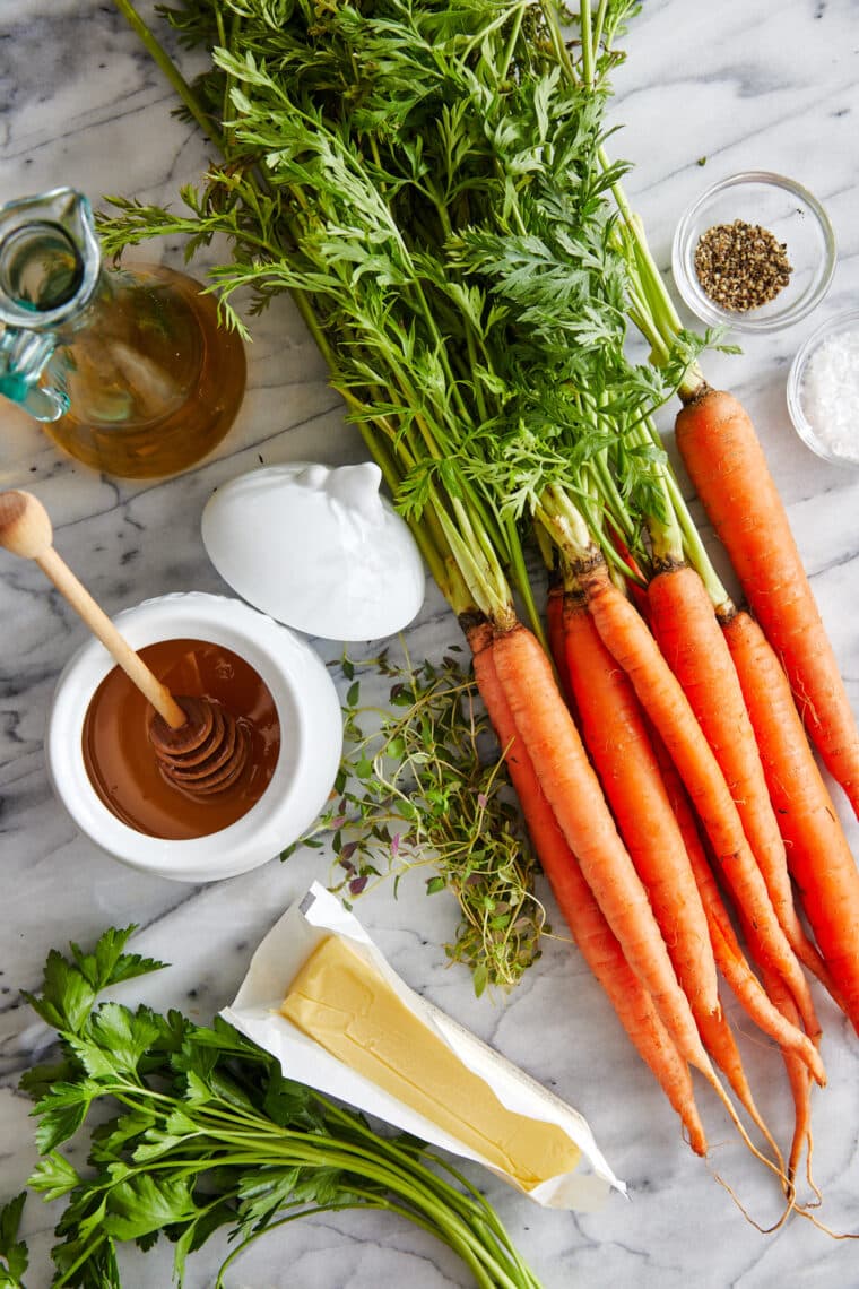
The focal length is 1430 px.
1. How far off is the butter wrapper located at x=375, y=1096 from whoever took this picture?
Approximately 50.2 cm.
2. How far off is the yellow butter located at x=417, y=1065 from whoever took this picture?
Approximately 50.5 cm.
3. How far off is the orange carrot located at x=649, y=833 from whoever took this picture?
Approximately 50.5 cm.
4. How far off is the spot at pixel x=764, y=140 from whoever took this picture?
Approximately 52.0 cm.
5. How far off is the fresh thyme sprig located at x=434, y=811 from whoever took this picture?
Approximately 50.2 cm.
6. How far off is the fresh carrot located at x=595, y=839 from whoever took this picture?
Approximately 49.8 cm.
